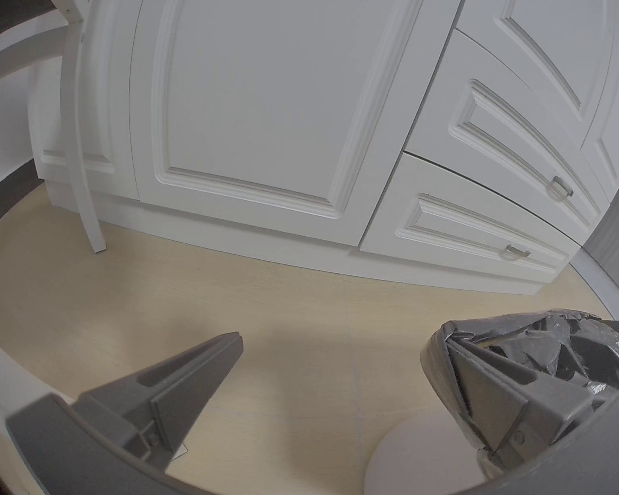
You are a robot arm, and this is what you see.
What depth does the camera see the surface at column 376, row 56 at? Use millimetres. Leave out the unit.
173
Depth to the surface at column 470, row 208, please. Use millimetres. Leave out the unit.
295
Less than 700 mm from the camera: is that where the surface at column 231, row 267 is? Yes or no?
Yes
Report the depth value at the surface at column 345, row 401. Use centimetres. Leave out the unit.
24
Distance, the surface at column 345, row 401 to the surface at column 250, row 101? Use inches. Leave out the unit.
16
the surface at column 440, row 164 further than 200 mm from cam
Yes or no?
Yes
